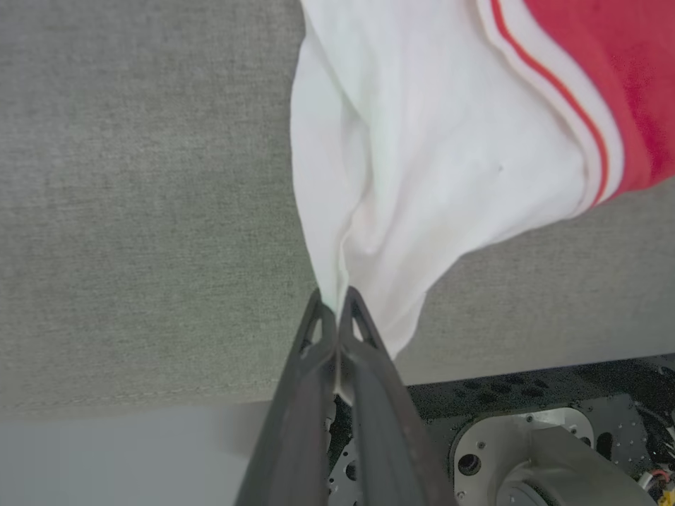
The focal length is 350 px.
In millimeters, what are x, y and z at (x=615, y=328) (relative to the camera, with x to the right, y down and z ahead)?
(141, 39, 174)

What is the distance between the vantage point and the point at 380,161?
122 mm

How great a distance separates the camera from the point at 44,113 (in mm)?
138

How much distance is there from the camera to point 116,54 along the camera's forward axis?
5.33 inches

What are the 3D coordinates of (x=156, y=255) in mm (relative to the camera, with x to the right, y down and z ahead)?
(-78, 1, 151)

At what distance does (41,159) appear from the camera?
0.141 m

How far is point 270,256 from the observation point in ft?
0.505

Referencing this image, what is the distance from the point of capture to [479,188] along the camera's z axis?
5.13 inches

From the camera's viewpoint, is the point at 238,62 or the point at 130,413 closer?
the point at 238,62

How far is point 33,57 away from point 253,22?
9.1 cm

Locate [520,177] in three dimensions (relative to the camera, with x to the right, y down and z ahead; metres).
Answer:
(0.069, -0.029, 0.131)

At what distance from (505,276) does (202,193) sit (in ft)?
0.462

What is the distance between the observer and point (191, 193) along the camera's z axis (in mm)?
146

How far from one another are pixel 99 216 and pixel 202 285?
0.051 metres

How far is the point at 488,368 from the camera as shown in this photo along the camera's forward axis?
17.6 centimetres

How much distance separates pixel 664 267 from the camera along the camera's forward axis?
16.6cm

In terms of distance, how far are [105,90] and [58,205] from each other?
0.052 meters

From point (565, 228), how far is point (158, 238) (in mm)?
182

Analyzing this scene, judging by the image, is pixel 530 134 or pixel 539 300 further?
pixel 539 300

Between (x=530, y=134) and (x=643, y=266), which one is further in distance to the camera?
(x=643, y=266)

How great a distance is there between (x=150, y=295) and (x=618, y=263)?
21.9cm
